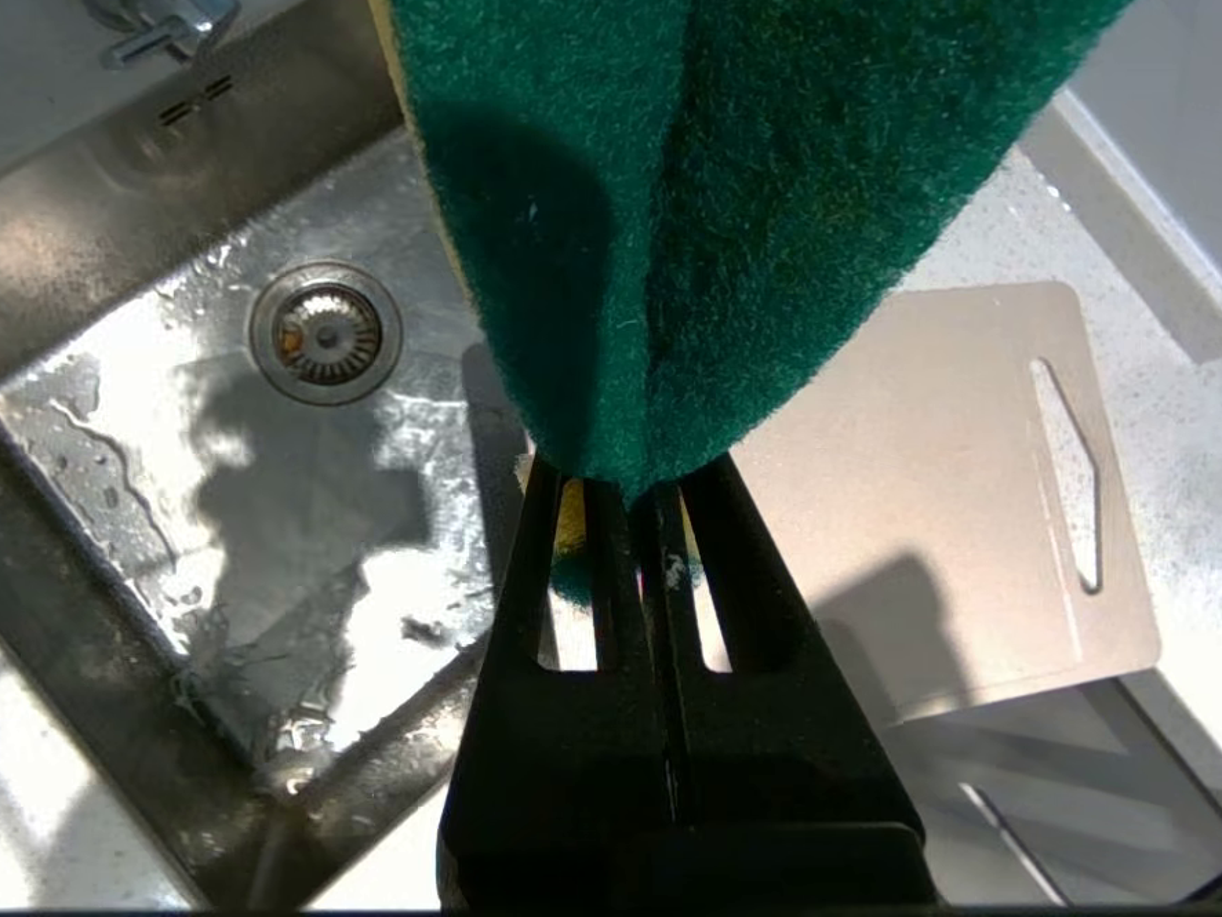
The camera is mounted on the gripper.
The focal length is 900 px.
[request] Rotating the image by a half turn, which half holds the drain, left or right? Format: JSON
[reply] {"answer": "right"}
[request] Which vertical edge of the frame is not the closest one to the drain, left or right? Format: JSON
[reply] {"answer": "right"}
